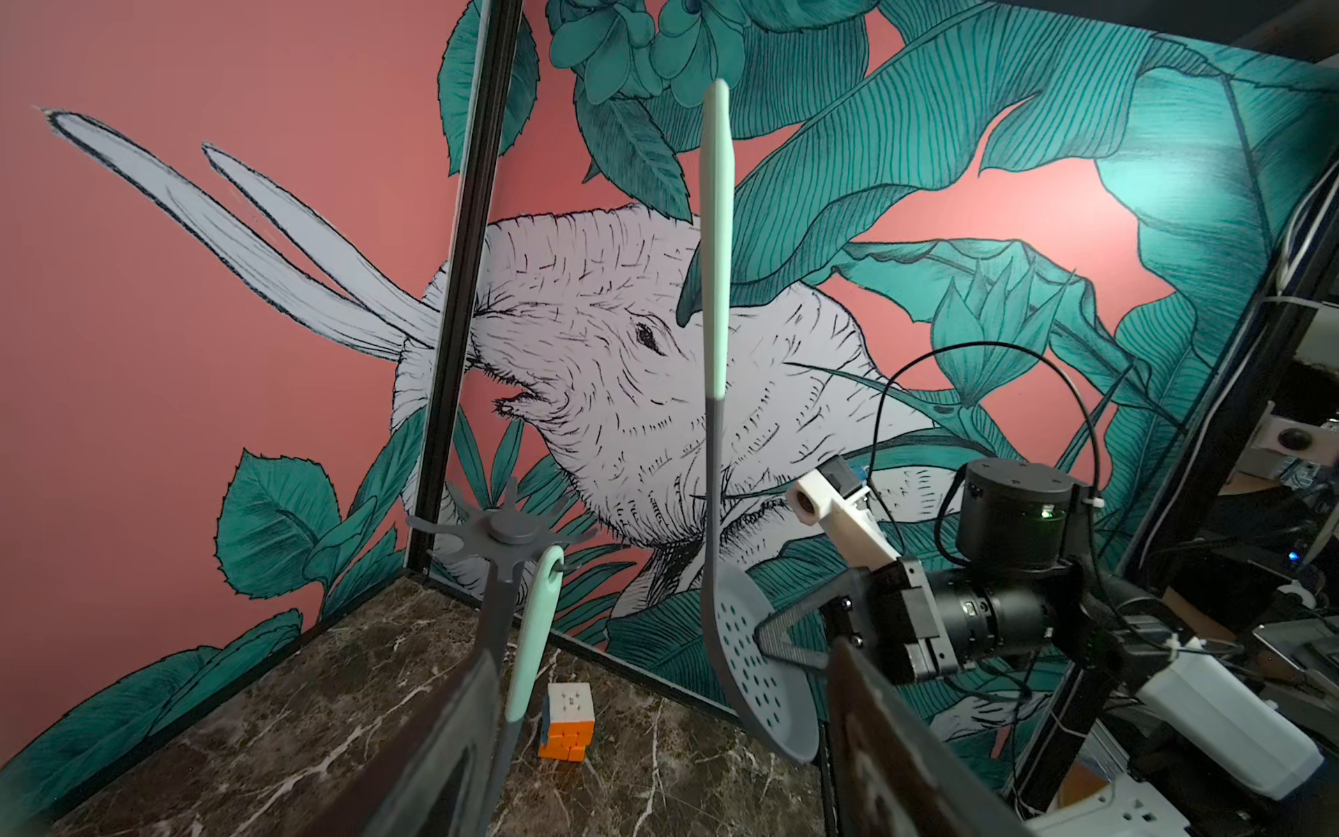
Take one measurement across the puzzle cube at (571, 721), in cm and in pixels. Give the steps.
Physical size ≈ 6.3 cm
Edge pixels: (541, 719), (593, 723)
Apparent size = √((593 − 541)² + (723 − 719)²) = 52 px
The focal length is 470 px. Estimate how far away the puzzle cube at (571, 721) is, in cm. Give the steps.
Distance = focal length × physical size ÷ apparent size = 470 × 6.3 ÷ 52 = 56.9 cm
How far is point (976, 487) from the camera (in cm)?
32.1
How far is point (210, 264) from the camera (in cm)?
45.2
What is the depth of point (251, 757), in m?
0.492
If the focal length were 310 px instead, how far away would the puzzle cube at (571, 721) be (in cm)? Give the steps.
Distance = focal length × physical size ÷ apparent size = 310 × 6.3 ÷ 52 = 37.6 cm
